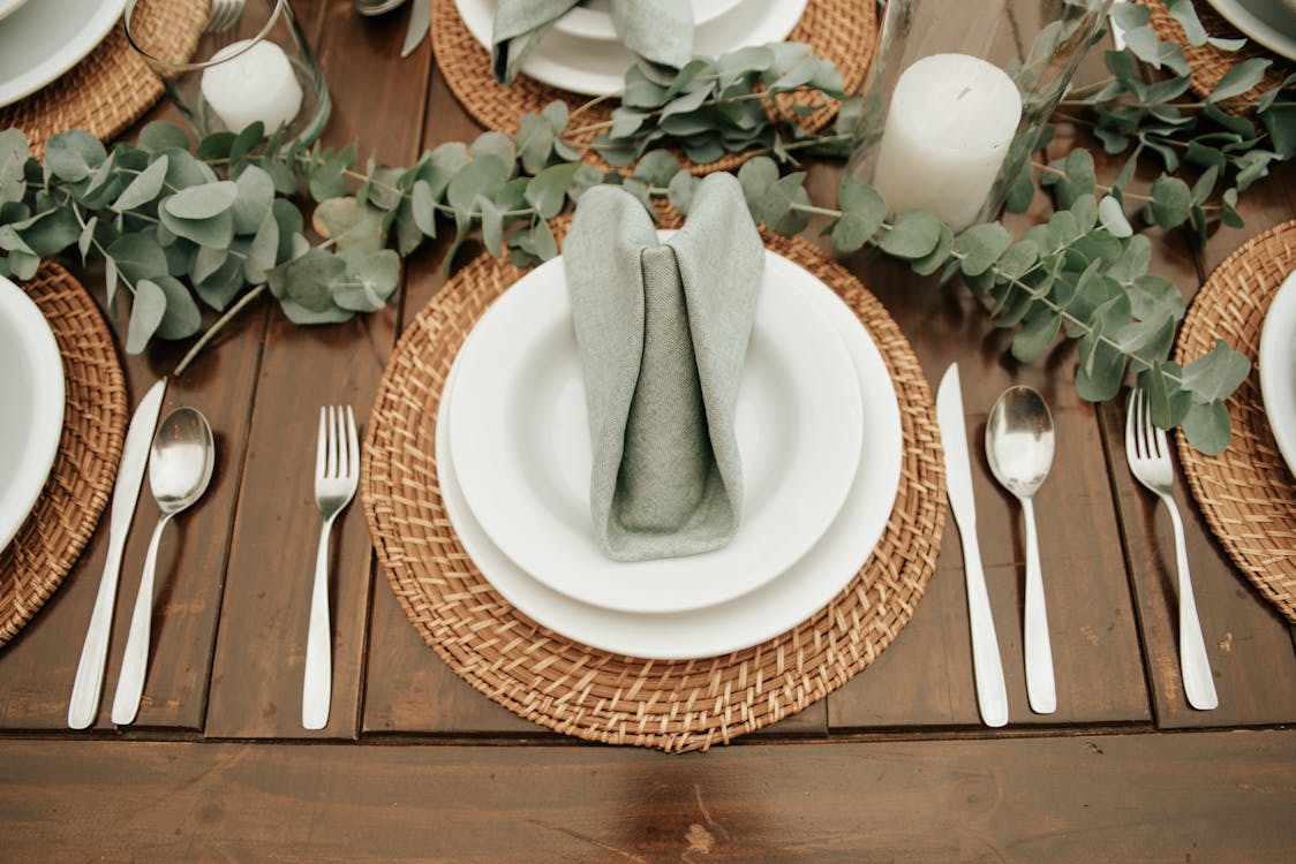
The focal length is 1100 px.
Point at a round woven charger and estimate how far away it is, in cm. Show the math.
Position in the image: (598, 674)
Edge pixels: (366, 508), (910, 606)
Size in the image = sqrt((910 - 366)^2 + (606 - 508)^2) = 553 px
Real size: about 32.8 cm
Distance = focal length * real size / size in the image = 1100 * 32.8 / 553 = 65.2 cm
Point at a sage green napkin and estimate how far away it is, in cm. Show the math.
Position in the image: (664, 365)
Edge pixels: (664, 558), (706, 179)
Size in the image = sqrt((706 - 664)^2 + (558 - 179)^2) = 381 px
Real size: about 20.8 cm
Distance = focal length * real size / size in the image = 1100 * 20.8 / 381 = 60.1 cm
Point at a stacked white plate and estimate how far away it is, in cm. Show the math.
Position in the image: (783, 462)
Edge pixels: (441, 478), (899, 467)
Size in the image = sqrt((899 - 441)^2 + (478 - 467)^2) = 458 px
Real size: about 26.0 cm
Distance = focal length * real size / size in the image = 1100 * 26.0 / 458 = 62.4 cm
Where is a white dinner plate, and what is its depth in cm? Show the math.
Position in the image: (748, 606)
Edge pixels: (511, 603), (896, 478)
Size in the image = sqrt((896 - 511)^2 + (603 - 478)^2) = 405 px
Real size: about 22.7 cm
Distance = focal length * real size / size in the image = 1100 * 22.7 / 405 = 61.7 cm
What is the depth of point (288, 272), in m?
0.731
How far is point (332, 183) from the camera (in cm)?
76.2
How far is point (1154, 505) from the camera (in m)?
0.681
